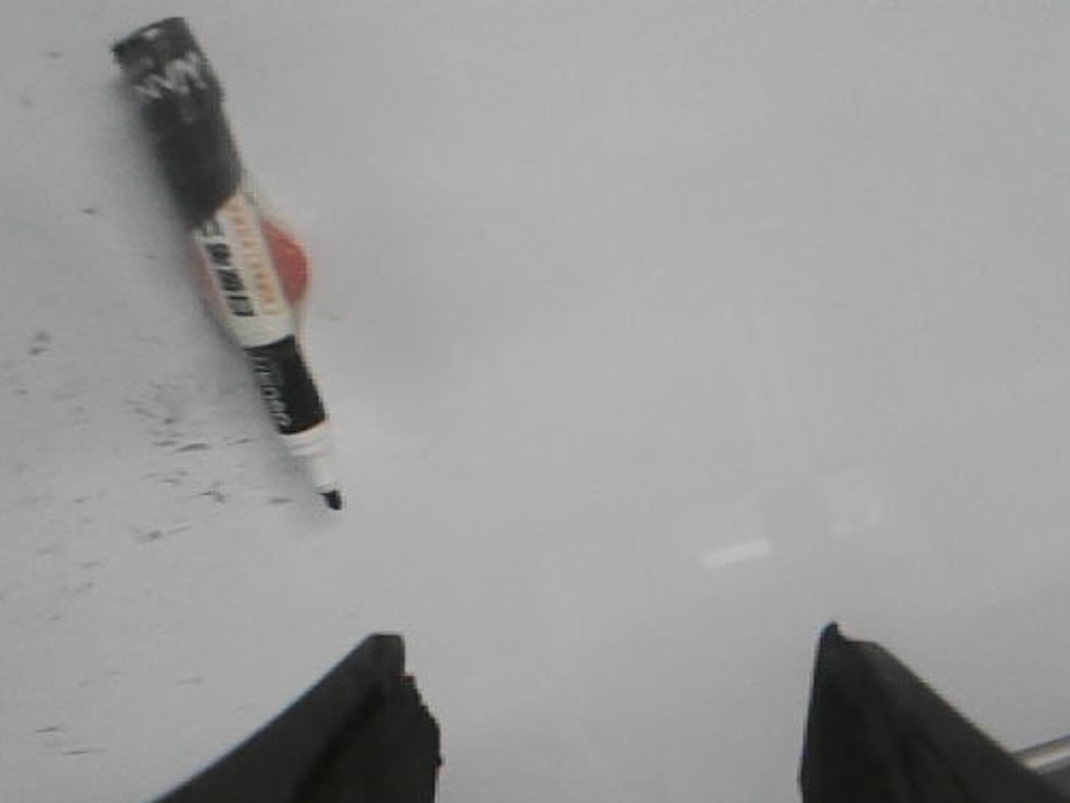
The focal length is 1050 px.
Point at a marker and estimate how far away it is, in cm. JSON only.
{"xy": [250, 259], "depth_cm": 27.4}
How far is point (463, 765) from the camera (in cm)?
39.4
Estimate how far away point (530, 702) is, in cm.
38.9
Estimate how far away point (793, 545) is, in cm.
38.7
